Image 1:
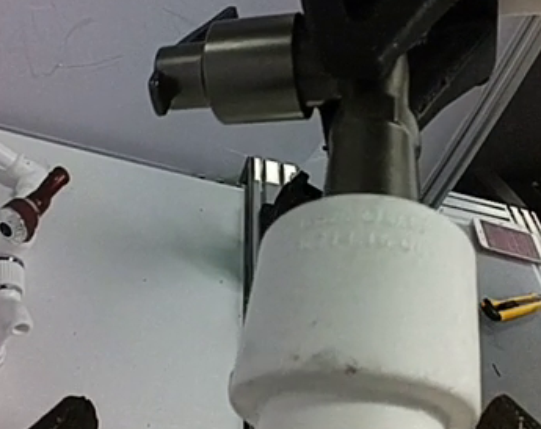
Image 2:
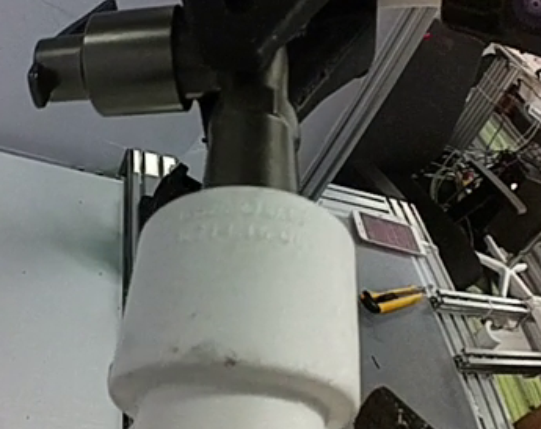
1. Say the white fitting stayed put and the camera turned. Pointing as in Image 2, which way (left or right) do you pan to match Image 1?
Left.
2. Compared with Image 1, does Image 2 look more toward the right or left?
Right.
